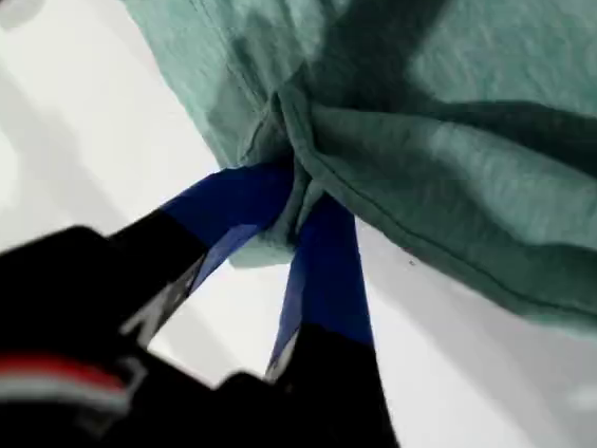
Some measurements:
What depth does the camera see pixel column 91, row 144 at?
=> ~8.1 in
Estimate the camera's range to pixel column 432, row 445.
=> ~7.6 in
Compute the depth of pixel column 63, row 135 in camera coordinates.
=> ~8.2 in
